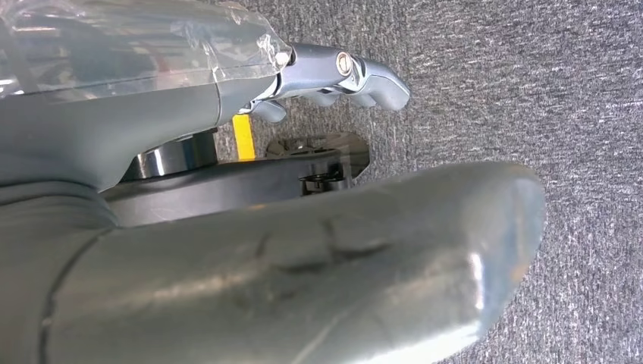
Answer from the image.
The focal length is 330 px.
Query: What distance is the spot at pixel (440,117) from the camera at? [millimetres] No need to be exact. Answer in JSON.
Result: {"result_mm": 455}
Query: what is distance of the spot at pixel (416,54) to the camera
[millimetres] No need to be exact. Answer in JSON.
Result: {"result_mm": 446}
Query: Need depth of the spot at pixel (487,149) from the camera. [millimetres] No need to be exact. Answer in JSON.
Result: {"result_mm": 446}
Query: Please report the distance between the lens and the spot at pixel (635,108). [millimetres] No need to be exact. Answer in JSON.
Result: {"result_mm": 385}
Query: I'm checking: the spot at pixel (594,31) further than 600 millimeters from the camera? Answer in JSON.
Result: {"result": false}
